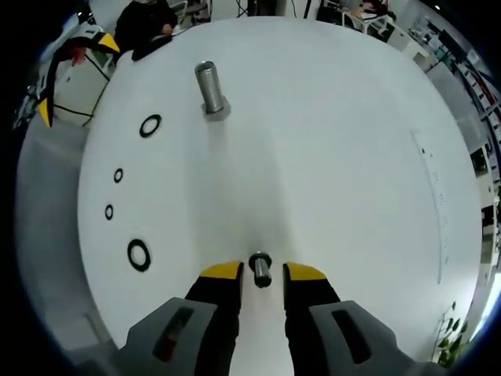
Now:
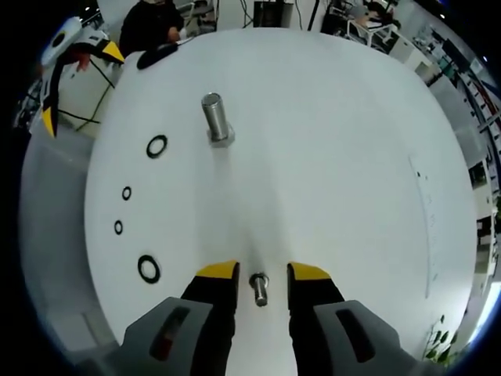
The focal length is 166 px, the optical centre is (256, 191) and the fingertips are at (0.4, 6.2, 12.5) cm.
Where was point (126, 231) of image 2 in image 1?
[116, 215]
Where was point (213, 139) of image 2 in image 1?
[207, 112]
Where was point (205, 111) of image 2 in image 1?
[198, 79]
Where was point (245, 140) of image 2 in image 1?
[241, 113]
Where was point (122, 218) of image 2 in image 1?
[113, 201]
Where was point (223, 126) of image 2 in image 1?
[218, 97]
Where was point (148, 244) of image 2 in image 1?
[139, 228]
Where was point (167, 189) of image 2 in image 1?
[159, 166]
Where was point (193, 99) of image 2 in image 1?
[188, 79]
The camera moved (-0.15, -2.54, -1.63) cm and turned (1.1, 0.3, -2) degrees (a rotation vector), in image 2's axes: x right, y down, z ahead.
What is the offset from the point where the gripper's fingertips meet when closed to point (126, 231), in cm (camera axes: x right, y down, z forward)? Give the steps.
Same point in image 1: (116, 215)
Lens distortion: too large to triangulate
Estimated depth ≈ 15.8 cm
Right of the camera ≈ -16.5 cm
Down from the camera ≈ 5.0 cm
From the fingertips = (right, down, depth) - fingertips = (-16.5, 5.0, 15.8) - (0.4, 6.2, 12.5) = (-16.9, -1.2, 3.3) cm
Between the fingers? no
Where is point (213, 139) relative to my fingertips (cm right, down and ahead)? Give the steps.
Same point in image 1: (207, 112)
Lens distortion: too large to triangulate
Estimated depth ≈ 17.9 cm
Right of the camera ≈ -5.0 cm
Down from the camera ≈ -5.9 cm
From the fingertips = (right, down, depth) - fingertips = (-5.0, -5.9, 17.9) - (0.4, 6.2, 12.5) = (-5.4, -12.1, 5.4) cm
Between the fingers? no
